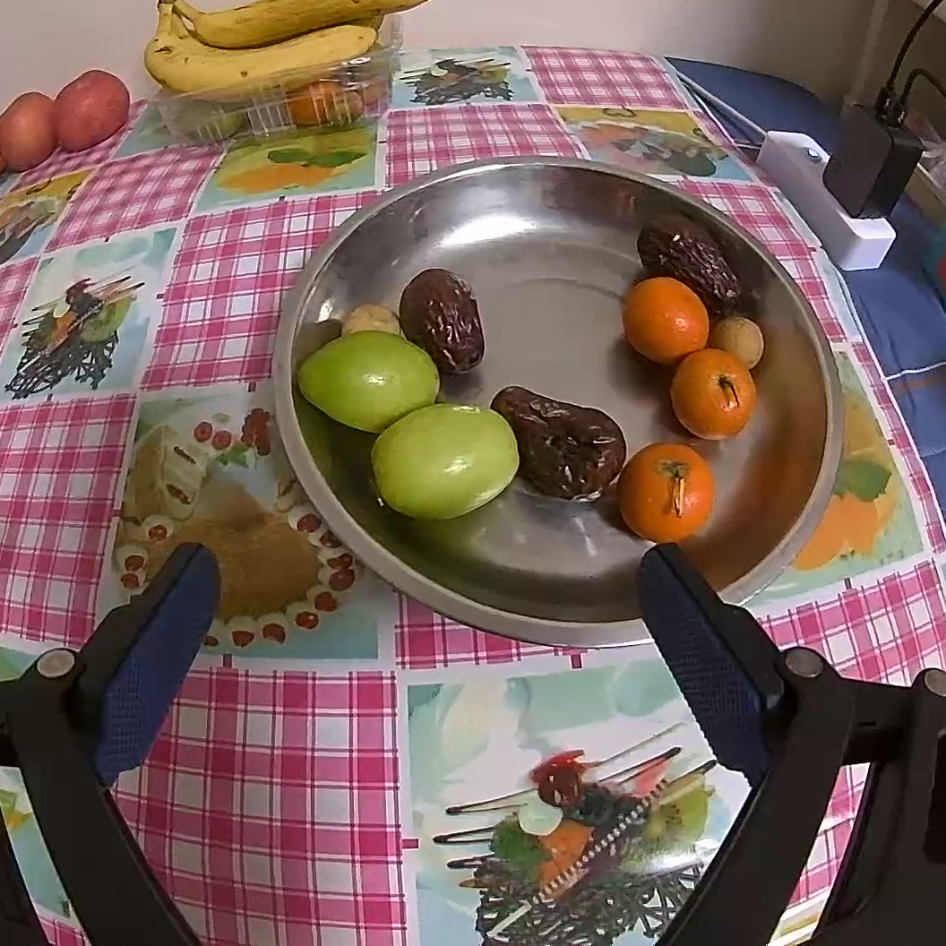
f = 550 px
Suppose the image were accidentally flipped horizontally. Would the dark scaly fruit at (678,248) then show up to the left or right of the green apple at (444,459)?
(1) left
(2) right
1
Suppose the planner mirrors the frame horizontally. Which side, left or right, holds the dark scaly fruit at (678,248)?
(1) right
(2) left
2
